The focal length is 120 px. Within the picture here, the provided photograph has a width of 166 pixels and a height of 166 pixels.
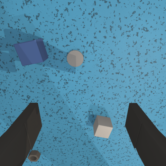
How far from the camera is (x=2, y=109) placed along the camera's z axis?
0.684 ft

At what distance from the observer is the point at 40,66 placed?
178 mm

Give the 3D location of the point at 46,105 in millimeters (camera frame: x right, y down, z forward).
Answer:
(-59, 38, 205)

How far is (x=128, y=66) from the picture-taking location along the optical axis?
0.18 m

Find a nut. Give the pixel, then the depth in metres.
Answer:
(34, 153), 0.240 metres

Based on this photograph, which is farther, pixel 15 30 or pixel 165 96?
pixel 165 96

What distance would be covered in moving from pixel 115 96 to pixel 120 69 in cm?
4.7

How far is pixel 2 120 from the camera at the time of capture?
21.7 centimetres

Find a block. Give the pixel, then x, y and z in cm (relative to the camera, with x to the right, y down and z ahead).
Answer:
[31, 52], at (-5.9, -3.6, 14.4)

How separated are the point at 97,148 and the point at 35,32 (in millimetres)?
233

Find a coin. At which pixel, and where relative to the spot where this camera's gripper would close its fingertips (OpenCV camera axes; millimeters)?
(75, 58), offset (-12, -59, 74)

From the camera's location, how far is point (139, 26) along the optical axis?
0.507ft

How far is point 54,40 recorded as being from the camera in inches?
6.44

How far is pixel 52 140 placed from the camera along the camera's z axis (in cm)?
23.6

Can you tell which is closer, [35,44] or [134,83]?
[35,44]

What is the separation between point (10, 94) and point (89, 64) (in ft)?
0.43

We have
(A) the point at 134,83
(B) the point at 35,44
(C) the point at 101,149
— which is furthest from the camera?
(C) the point at 101,149

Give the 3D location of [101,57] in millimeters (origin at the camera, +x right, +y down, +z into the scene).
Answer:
(26, -36, 171)

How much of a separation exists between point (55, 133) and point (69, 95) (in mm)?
84

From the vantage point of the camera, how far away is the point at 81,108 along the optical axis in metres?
0.21
